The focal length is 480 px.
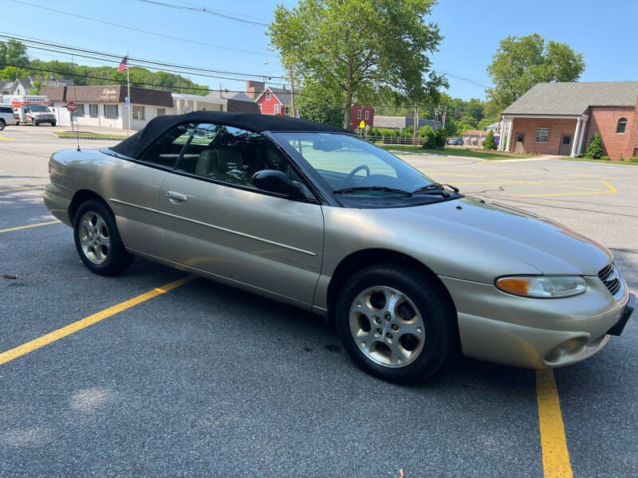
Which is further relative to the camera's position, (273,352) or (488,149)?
(488,149)

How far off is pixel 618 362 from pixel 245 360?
259 centimetres

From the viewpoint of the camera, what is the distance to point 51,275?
454 cm

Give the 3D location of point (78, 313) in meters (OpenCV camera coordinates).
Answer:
(-1.85, 0.58, 3.73)

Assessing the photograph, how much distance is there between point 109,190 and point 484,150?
52823mm

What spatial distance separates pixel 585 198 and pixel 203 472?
42.4 ft

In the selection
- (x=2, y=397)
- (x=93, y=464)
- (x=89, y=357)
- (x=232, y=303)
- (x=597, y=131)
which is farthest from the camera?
(x=597, y=131)

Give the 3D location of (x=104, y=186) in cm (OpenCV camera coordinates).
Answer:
(-188, -46, 426)

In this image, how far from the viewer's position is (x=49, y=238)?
5824 mm

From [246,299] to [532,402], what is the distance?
2.38 m

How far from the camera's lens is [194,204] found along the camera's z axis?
3.68 metres

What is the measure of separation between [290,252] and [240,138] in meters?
1.08

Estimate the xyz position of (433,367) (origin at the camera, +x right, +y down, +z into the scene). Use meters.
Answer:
(0.66, 0.75, 2.81)

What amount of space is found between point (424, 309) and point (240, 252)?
4.60 feet

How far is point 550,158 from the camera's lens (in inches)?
1689

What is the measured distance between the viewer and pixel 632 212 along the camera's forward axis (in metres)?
10.5

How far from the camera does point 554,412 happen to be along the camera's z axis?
9.14ft

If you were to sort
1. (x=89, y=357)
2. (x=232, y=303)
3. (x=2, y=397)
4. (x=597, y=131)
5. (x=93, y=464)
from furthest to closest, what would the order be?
(x=597, y=131) → (x=232, y=303) → (x=89, y=357) → (x=2, y=397) → (x=93, y=464)

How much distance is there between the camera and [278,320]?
385 cm

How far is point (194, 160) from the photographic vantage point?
152 inches

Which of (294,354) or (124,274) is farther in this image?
(124,274)

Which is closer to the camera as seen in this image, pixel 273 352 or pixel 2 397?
pixel 2 397

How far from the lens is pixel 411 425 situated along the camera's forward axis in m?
2.58
